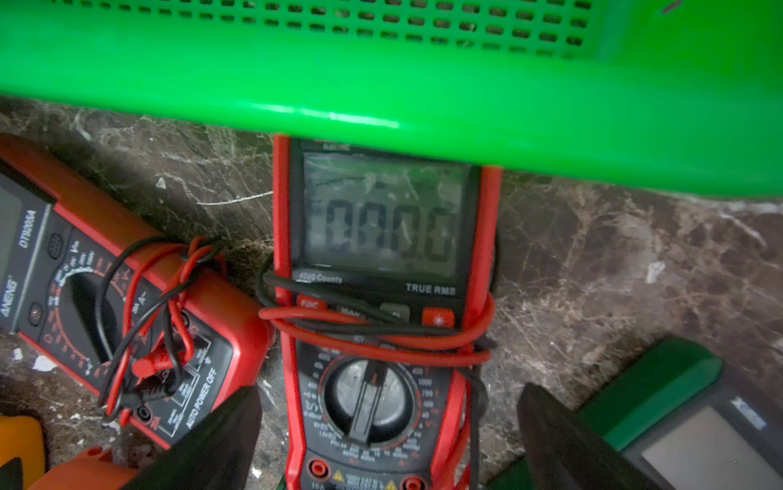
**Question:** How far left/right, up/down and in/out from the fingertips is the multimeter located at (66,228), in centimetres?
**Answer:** It's 16.3 centimeters to the left, 3.4 centimeters up and 6.3 centimeters forward.

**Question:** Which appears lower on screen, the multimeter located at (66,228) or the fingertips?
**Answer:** In the photo, the fingertips appear lower than the multimeter located at (66,228).

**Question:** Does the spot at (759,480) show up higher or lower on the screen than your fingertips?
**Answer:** The spot at (759,480) is lower in the camera image.

